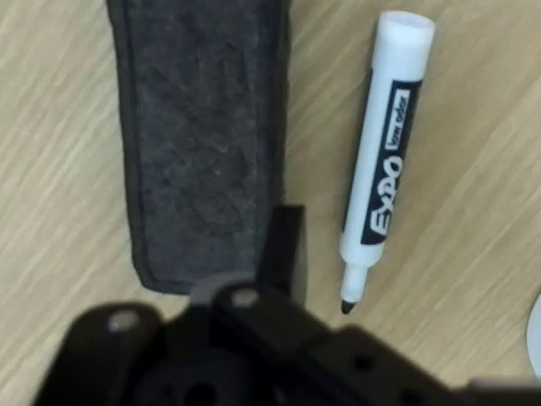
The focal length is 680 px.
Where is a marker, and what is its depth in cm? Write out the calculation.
Position in the image: (405, 34)
Endpoints: (357, 159), (402, 168)
Size in pixels = √((402 - 357)² + (168 - 159)²) = 46 px
Actual size ≈ 1.5 cm
Depth = focal length · actual size / size in pixels = 680 · 1.5 / 46 = 22.2 cm
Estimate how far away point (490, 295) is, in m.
0.274
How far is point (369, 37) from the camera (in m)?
0.225
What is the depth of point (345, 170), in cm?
24.5
